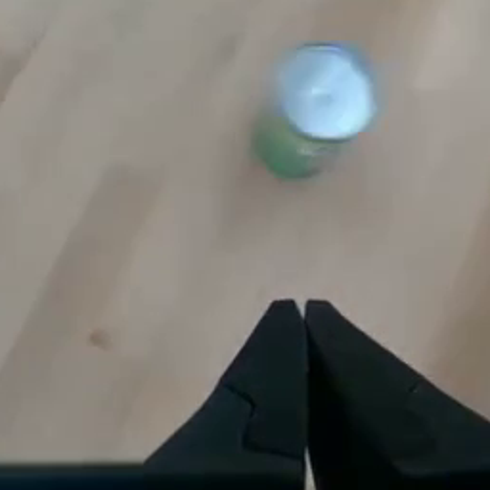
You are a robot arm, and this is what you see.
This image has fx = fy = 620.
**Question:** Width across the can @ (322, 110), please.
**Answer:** 6 cm.

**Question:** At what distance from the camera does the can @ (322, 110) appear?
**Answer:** 40 cm.

